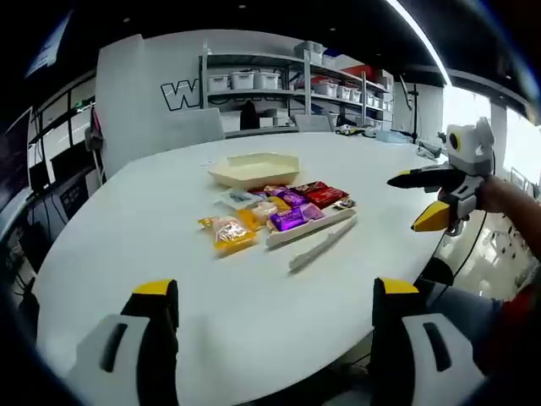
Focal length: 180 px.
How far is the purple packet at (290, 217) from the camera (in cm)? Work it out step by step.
Actual span ~ 4.0 cm
Edge pixels: (273, 224), (302, 214)
Apparent span = sqrt((302 - 273)**2 + (224 - 214)**2) = 31 px
Distance = focal length * actual span / apparent span = 180 * 4.0 / 31 = 23.2 cm
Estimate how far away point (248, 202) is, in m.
0.273
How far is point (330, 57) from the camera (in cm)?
225.8
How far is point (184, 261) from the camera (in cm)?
18.0
